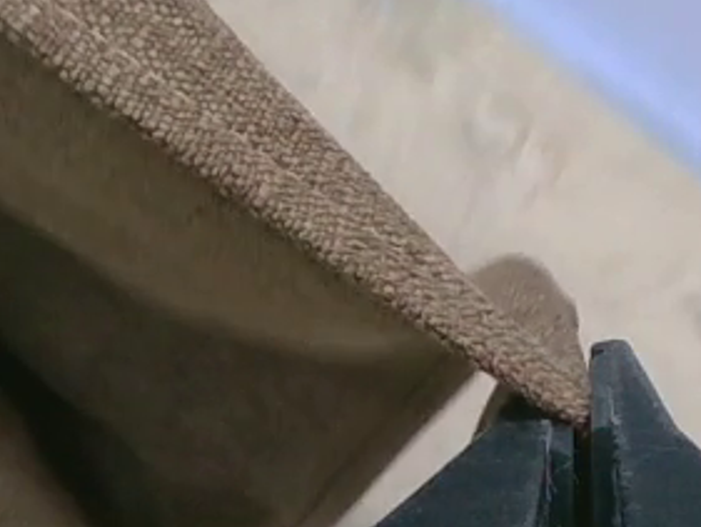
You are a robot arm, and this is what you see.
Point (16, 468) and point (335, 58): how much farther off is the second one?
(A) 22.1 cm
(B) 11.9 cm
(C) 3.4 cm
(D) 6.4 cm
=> A
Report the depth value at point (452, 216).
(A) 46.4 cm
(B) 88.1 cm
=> A
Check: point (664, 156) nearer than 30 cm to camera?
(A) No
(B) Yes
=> A
